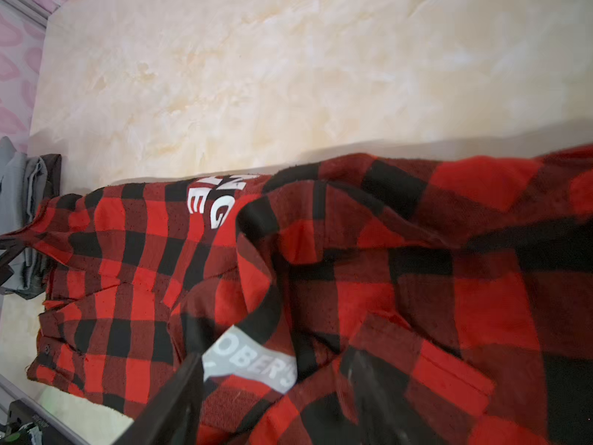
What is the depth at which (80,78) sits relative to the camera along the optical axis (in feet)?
1.357

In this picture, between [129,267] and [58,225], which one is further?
[58,225]

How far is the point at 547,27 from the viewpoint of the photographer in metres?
0.168

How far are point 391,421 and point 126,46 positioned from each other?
51.1 centimetres

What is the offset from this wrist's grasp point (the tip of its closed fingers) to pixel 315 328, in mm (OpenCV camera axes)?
(23, 25, 98)

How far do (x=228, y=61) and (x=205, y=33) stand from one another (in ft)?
0.195

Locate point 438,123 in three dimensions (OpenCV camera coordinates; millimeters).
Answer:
(98, -65, 185)

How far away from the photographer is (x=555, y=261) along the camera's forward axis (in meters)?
0.146

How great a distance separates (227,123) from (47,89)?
1.666ft

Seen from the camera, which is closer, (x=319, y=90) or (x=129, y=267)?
(x=319, y=90)

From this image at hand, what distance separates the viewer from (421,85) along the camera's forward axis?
0.191 metres

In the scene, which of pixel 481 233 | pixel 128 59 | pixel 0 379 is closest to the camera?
pixel 481 233

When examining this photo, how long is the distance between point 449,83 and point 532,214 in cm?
10.3

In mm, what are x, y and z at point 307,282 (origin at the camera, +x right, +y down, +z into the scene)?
(8, 44, 197)

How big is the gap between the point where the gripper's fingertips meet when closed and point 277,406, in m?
0.105

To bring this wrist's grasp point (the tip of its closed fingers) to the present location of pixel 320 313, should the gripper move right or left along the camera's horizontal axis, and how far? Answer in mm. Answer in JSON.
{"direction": "right", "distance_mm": 27}

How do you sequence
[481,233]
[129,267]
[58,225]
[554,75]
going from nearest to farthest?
1. [481,233]
2. [554,75]
3. [129,267]
4. [58,225]

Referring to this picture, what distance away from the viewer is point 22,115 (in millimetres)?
527

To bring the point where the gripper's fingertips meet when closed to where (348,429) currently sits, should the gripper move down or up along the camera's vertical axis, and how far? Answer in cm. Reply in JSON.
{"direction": "down", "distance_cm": 6.8}

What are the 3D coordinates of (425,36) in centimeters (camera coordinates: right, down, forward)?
(9.4, -13.0, 19.5)

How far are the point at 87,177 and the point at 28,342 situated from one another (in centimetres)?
29.3

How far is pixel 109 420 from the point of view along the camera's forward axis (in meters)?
0.284

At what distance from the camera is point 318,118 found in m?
0.221

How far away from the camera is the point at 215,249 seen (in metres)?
0.187

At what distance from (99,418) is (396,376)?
36.8 centimetres

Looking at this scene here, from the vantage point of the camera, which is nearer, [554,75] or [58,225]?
[554,75]

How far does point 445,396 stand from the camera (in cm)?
15.1
